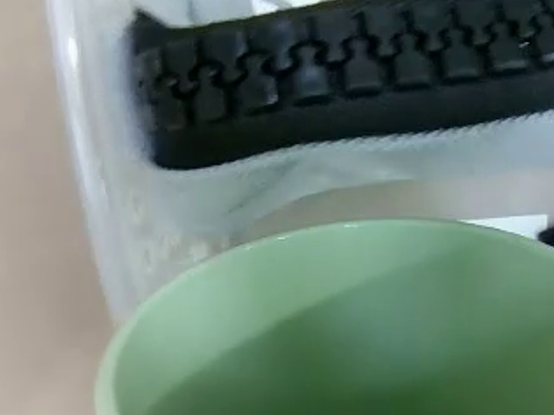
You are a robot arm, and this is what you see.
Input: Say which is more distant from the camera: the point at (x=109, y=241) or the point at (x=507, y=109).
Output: point at (x=109, y=241)
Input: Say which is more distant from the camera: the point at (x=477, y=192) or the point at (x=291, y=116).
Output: point at (x=477, y=192)
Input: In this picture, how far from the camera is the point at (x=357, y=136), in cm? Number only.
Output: 10.3
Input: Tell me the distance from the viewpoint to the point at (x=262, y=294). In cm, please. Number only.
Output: 11.6
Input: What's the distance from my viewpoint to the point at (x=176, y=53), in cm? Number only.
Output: 10.6
